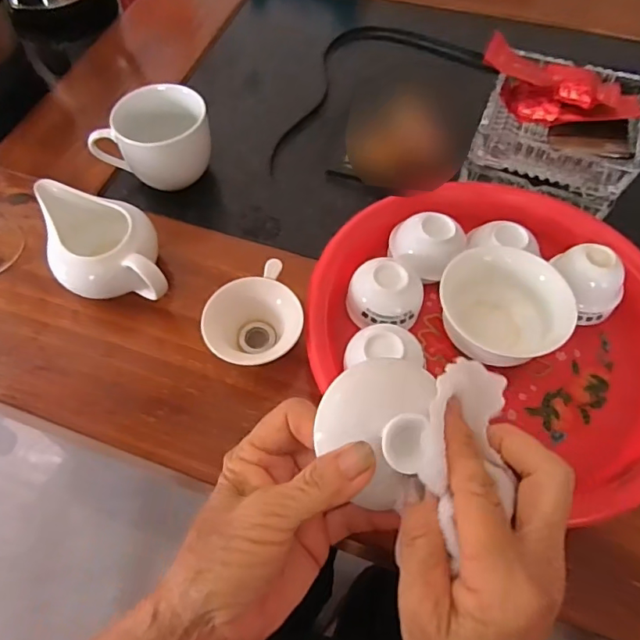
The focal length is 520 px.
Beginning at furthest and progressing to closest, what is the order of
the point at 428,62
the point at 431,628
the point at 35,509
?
1. the point at 35,509
2. the point at 428,62
3. the point at 431,628

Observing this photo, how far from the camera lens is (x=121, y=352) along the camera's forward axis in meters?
0.371

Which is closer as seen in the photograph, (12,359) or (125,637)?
(125,637)

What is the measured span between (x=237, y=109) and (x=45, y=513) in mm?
872

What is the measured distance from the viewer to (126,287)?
381 mm

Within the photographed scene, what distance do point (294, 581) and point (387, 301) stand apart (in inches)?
7.68

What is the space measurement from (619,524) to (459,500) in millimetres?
168

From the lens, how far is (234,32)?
580 millimetres

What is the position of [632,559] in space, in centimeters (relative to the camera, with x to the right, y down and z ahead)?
(18.3, 14.0, 32.2)

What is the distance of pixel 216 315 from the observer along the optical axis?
354 millimetres

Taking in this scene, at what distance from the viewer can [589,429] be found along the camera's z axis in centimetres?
34.9

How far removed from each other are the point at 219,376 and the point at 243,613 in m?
0.169

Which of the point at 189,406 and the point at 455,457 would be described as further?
the point at 189,406

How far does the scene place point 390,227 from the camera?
412mm

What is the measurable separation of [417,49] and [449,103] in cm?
10.1

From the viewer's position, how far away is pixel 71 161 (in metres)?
0.478

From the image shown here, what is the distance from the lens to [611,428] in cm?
34.4

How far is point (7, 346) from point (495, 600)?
355 millimetres

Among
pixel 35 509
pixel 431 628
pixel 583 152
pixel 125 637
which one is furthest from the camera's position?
pixel 35 509

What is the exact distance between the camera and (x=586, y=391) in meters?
0.364

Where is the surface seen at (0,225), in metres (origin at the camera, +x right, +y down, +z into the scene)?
(-0.268, -0.079, 0.417)

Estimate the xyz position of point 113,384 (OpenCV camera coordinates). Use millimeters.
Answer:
(-146, 45, 360)

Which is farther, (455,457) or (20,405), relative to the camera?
(20,405)
